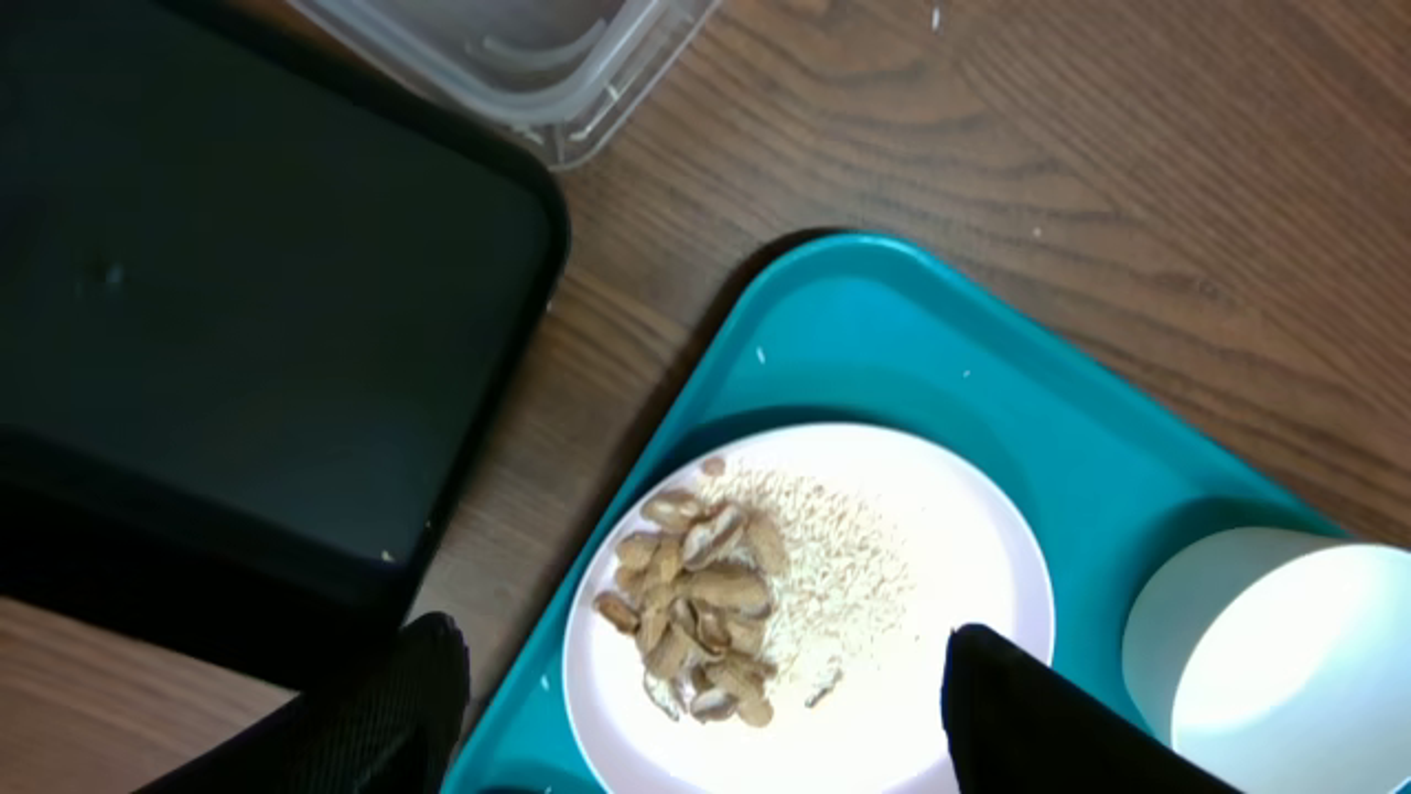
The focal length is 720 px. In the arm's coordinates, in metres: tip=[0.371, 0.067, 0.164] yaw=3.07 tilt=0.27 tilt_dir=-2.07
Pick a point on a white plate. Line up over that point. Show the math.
White plate: pixel (874, 748)
Going straight down, the gripper lands at: (651, 392)
Offset right in the image ~ 0.090 m
Offset up in the image ~ -0.151 m
Image right, in the arm's axes = (cos(yaw), sin(yaw)) = (cos(3.07), sin(3.07)) = (-0.997, 0.072)
Image up, in the arm's axes = (-sin(yaw), cos(yaw)) = (-0.072, -0.997)
Move = offset right * image right + offset up * image up = 0.090 * (-0.997, 0.072) + (-0.151) * (-0.072, -0.997) = (-0.079, 0.157) m
Goal = tip + move = (0.371, 0.067) + (-0.079, 0.157) = (0.292, 0.224) m
Length of the move = sqrt((-0.079)**2 + 0.157**2) = 0.176 m
Lined up before moving (within 0.02 m)? 0.176 >= 0.02, so no
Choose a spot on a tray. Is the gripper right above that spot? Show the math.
Tray: pixel (865, 338)
Going straight down, the gripper lands at: (651, 392)
Offset right in the image ~ 0.077 m
Offset up in the image ~ 0.020 m
Image right, in the arm's axes = (cos(yaw), sin(yaw)) = (cos(3.07), sin(3.07)) = (-0.997, 0.072)
Image up, in the arm's axes = (-sin(yaw), cos(yaw)) = (-0.072, -0.997)
Move = offset right * image right + offset up * image up = 0.077 * (-0.997, 0.072) + 0.020 * (-0.072, -0.997) = (-0.078, -0.014) m
Goal = tip + move = (0.371, 0.067) + (-0.078, -0.014) = (0.293, 0.053) m
Length of the move = sqrt((-0.078)**2 + (-0.014)**2) = 0.079 m
Lined up (within 0.02 m)? 0.079 >= 0.02, so no
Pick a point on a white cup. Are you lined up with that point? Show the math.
White cup: pixel (1266, 640)
Going straight down, the gripper lands at: (651, 392)
Offset right in the image ~ 0.262 m
Offset up in the image ~ -0.111 m
Image right, in the arm's axes = (cos(yaw), sin(yaw)) = (cos(3.07), sin(3.07)) = (-0.997, 0.072)
Image up, in the arm's axes = (-sin(yaw), cos(yaw)) = (-0.072, -0.997)
Move = offset right * image right + offset up * image up = 0.262 * (-0.997, 0.072) + (-0.111) * (-0.072, -0.997) = (-0.253, 0.130) m
Goal = tip + move = (0.371, 0.067) + (-0.253, 0.130) = (0.118, 0.197) m
Length of the move = sqrt((-0.253)**2 + 0.130**2) = 0.284 m
Lined up (within 0.02 m)? 0.284 >= 0.02, so no
